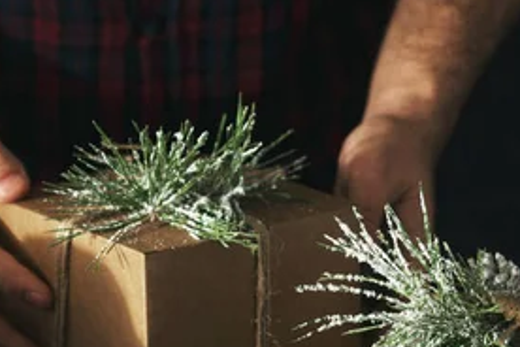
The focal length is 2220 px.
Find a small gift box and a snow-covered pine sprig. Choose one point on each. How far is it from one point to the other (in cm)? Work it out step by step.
Small gift box: pixel (181, 302), depth: about 128.1 cm
Snow-covered pine sprig: pixel (438, 313), depth: about 115.3 cm
Offset in the image plane: about 14.7 cm
Depth offset = 128.1 - 115.3 = 12.8 cm
Total distance = sqrt(offset in the image plane^2 + depth offset^2) = sqrt(14.7^2 + 12.8^2) = 19.5 cm
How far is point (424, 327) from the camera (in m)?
1.153
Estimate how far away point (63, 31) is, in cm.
164.9
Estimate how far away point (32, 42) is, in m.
1.653
